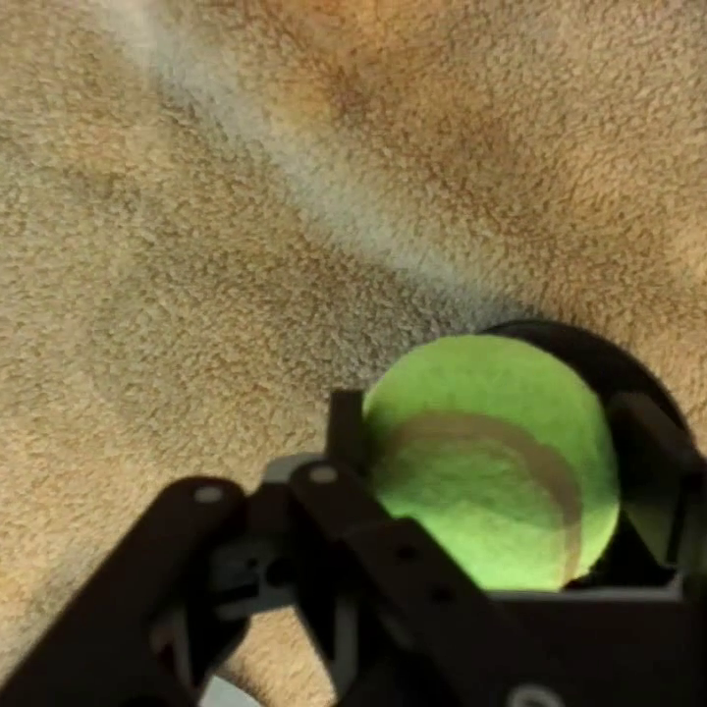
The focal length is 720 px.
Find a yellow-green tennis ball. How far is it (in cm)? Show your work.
Pixel: (483, 413)
Edge pixels: (391, 367), (607, 544)
Apparent size = sqrt((607 - 391)**2 + (544 - 367)**2) = 279 px
True size ~ 5.9 cm
Depth = focal length * true size / apparent size = 720 * 5.9 / 279 = 15.2 cm
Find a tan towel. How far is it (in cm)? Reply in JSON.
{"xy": [107, 219], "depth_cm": 23.0}
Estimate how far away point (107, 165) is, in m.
0.228
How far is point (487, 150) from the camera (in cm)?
22.9
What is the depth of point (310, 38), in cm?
22.4
